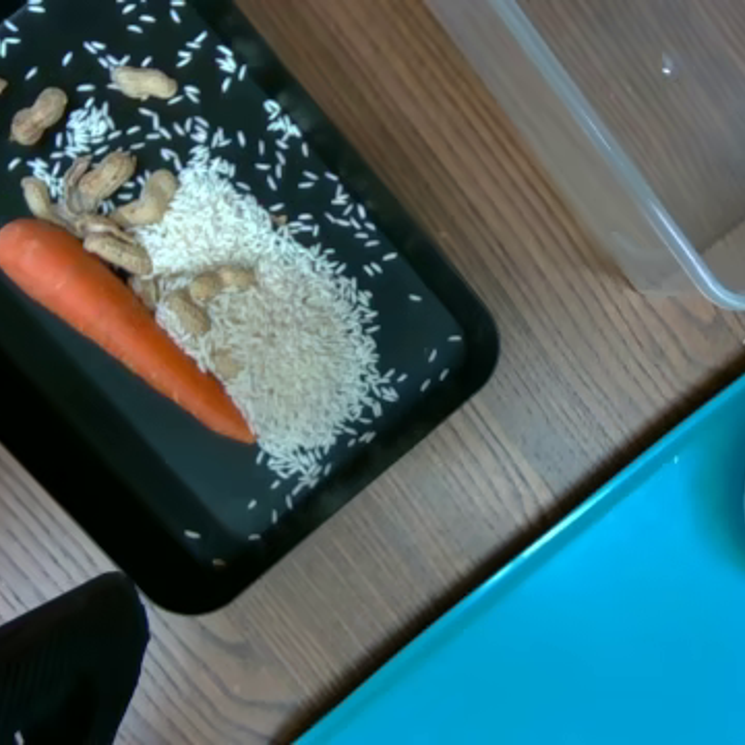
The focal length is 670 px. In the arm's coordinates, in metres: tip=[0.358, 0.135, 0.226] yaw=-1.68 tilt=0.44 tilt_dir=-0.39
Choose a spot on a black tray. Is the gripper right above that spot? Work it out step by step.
Black tray: at (114, 466)
Going straight down, the gripper lands at: (401, 428)
Gap right in the image ~ -0.132 m
Gap up in the image ~ -0.018 m
Image right, in the arm's axes = (cos(yaw), sin(yaw)) = (cos(-1.68), sin(-1.68)) = (-0.109, -0.994)
Image up, in the arm's axes = (-sin(yaw), cos(yaw)) = (0.994, -0.109)
Move = gap right * image right + gap up * image up = -0.132 * (-0.109, -0.994) + (-0.018) * (0.994, -0.109) = (-0.004, 0.133) m
New position = tip + move = (0.358, 0.135) + (-0.004, 0.133) = (0.354, 0.268) m
Length of the move = sqrt((-0.004)**2 + 0.133**2) = 0.133 m
Lined up (within 0.02 m)? 0.133 >= 0.02, so no
